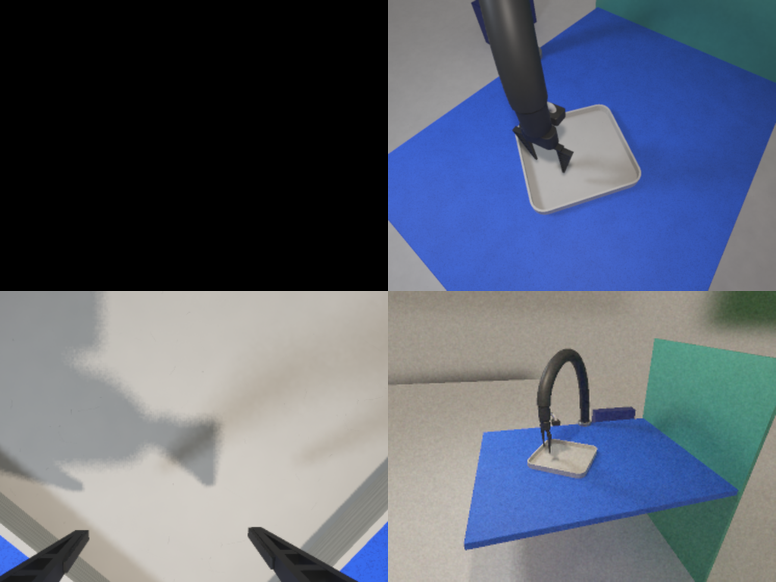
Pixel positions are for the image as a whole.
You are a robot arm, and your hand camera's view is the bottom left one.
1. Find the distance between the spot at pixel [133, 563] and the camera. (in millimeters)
Maybe 170 mm.
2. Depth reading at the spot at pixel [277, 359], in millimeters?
Around 177 mm.
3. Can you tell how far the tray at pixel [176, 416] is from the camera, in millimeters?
170 mm or so.
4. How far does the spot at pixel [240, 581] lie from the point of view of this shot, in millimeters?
The camera is 182 mm from the spot at pixel [240, 581].
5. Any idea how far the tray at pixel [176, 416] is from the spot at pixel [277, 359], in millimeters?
It's about 72 mm.
